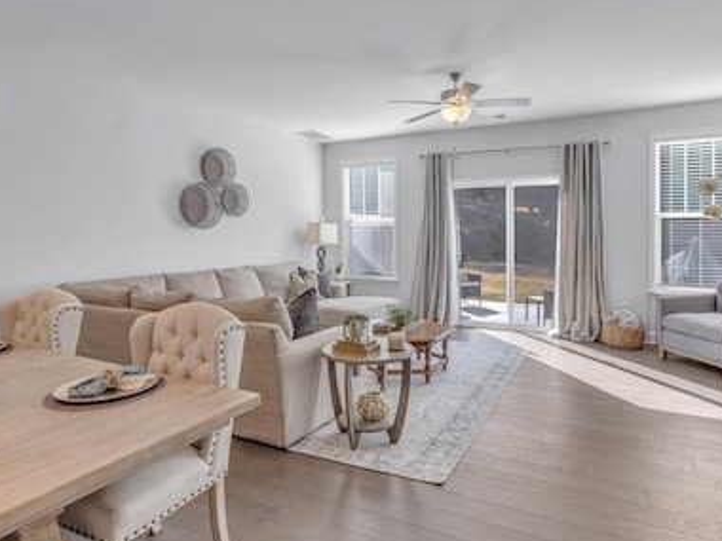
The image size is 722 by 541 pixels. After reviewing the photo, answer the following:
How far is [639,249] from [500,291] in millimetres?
1740

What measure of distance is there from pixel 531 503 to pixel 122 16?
370 cm

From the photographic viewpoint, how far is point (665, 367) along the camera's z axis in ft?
14.9

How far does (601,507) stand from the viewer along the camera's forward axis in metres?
2.32

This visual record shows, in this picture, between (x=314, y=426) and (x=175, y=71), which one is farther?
(x=175, y=71)

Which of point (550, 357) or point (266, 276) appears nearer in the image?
point (550, 357)

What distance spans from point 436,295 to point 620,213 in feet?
8.16

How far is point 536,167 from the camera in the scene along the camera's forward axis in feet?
19.7

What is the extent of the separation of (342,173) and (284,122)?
1.55m

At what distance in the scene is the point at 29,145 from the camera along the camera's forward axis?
393 centimetres

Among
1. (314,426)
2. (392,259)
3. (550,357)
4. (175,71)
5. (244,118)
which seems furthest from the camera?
(392,259)

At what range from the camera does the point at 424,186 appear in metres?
6.65

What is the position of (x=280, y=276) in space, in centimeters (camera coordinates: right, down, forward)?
(-100, 5, 615)

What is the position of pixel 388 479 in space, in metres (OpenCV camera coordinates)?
(0.16, 1.11, 2.66)

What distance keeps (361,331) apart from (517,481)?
1192mm

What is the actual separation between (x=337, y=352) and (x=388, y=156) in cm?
449

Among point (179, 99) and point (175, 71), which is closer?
point (175, 71)

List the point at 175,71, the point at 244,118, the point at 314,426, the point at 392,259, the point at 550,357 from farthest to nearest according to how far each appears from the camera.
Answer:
the point at 392,259 > the point at 244,118 > the point at 550,357 > the point at 175,71 > the point at 314,426

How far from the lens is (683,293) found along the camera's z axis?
198 inches

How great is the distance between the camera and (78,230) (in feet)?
14.1

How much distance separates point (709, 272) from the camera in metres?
5.23

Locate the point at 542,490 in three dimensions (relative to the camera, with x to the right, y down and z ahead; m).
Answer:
(0.93, 1.11, 2.48)

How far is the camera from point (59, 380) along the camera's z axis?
188 centimetres
